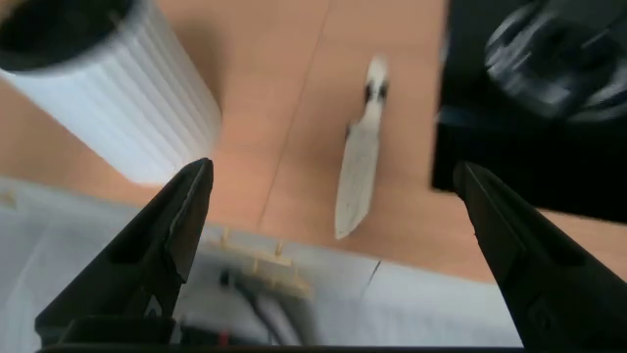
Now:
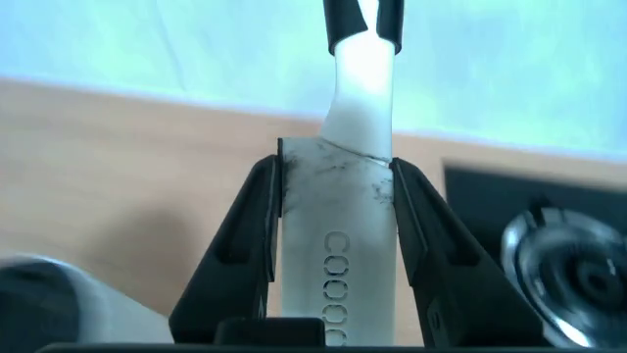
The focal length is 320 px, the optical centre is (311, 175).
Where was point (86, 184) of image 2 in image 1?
out of view
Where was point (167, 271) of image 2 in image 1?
[177, 27]
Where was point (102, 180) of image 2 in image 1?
out of view
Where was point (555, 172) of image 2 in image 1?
out of view
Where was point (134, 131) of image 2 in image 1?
out of view
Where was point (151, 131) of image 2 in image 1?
out of view
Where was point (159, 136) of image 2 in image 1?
out of view
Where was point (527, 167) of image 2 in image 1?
out of view
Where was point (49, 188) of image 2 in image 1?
out of view
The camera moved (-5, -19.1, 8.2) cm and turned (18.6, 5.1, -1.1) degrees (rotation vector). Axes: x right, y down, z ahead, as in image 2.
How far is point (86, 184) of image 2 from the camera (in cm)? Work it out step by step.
Same point in image 1: out of view, so can't triangulate
Estimated depth ~ 52.4 cm
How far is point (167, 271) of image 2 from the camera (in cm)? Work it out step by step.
Same point in image 1: (177, 27)
Lens distortion: small
Without the rotation = (177, 27) rotated by (-18.6, -5.1, 1.1) degrees = (158, 134)
Parallax in y = 134 - 271 = -137 px
Pixels from centre = 134 - 175 = -41 px
Depth = (focal length * move down - pixels from centre * move ahead) / parallax = (320 * (-19.1) - (-41) * 8.2) / (-137) = (-6112 - (-336.2)) / (-137) = -5775.8 / (-137) = 42.2 cm
